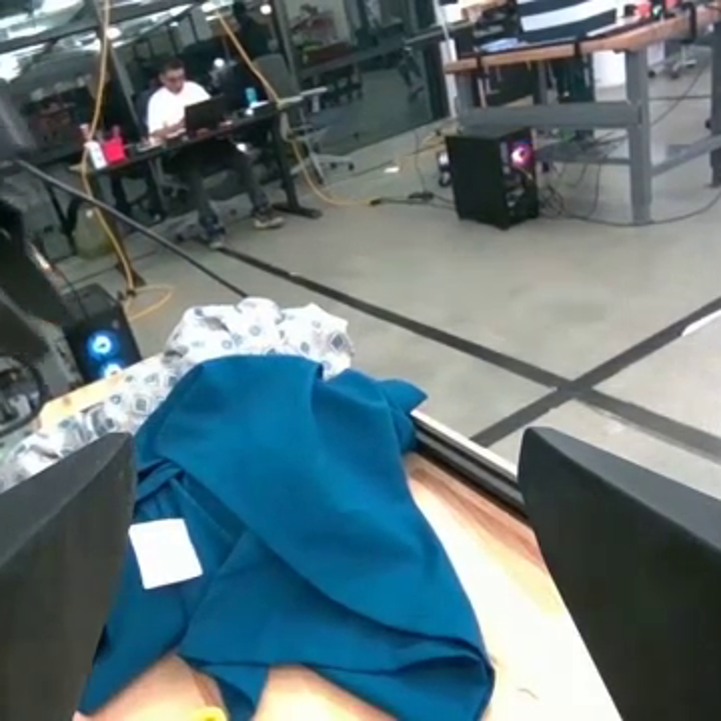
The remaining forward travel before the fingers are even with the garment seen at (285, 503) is thirty centimetres.
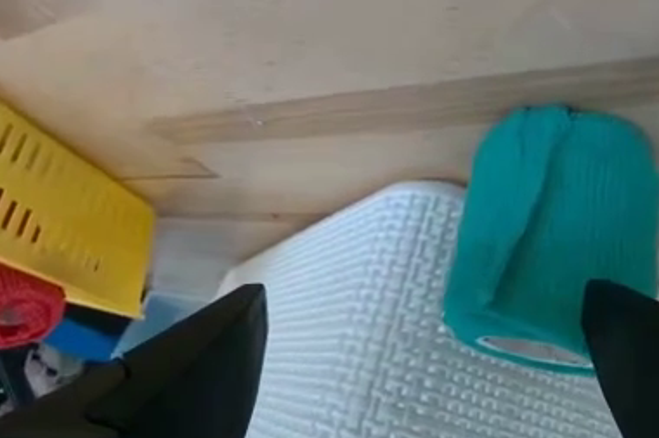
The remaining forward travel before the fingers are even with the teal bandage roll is two centimetres.
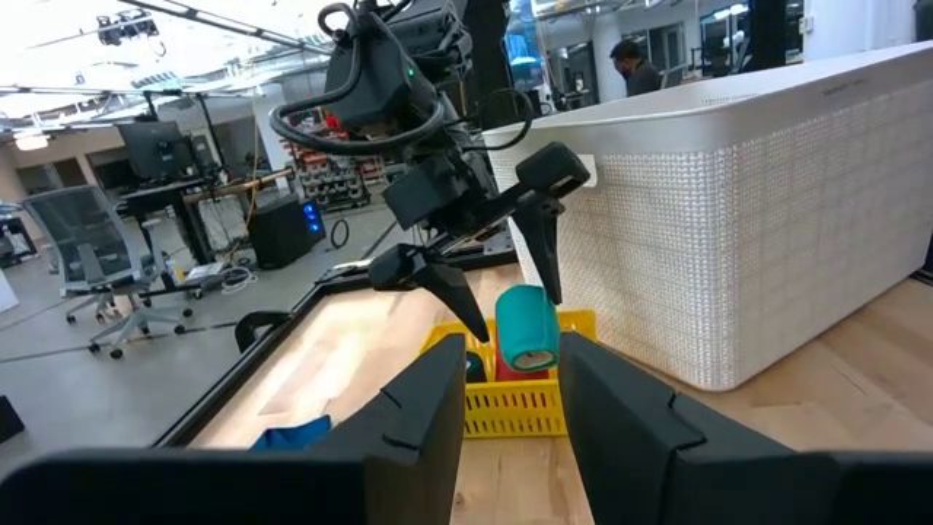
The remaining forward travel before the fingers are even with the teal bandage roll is twenty-two centimetres.
